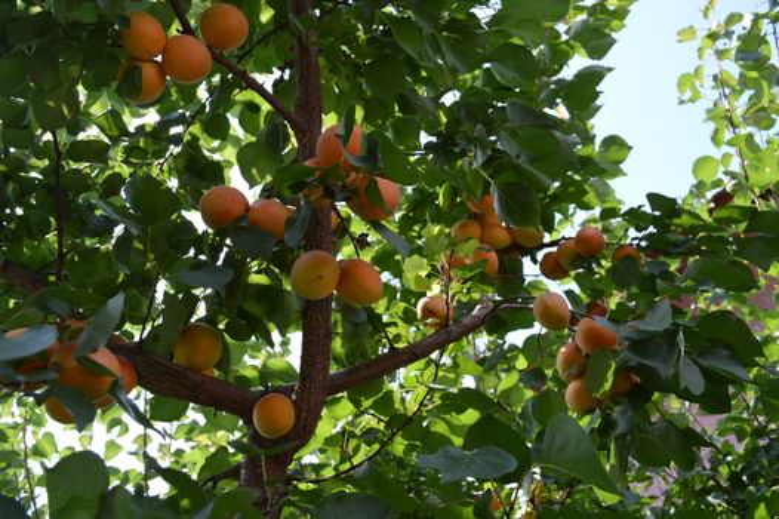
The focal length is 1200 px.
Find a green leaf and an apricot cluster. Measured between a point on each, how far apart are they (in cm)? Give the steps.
Green leaf: pixel (468, 463), depth ≈ 90.6 cm
Apricot cluster: pixel (336, 279), depth ≈ 114.4 cm
Offset across the image ≈ 17.3 cm
Depth offset = 114.4 - 90.6 = 23.8 cm
Straight-line distance = sqrt(offset across the image^2 + depth offset^2) = sqrt(17.3^2 + 23.8^2) = 29.4 cm
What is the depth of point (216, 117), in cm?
144.9
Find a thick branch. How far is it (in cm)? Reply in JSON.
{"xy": [408, 353], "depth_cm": 125.8}
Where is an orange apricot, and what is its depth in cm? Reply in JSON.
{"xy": [368, 202], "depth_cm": 108.6}
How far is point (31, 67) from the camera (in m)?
1.114
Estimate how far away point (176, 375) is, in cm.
109.7
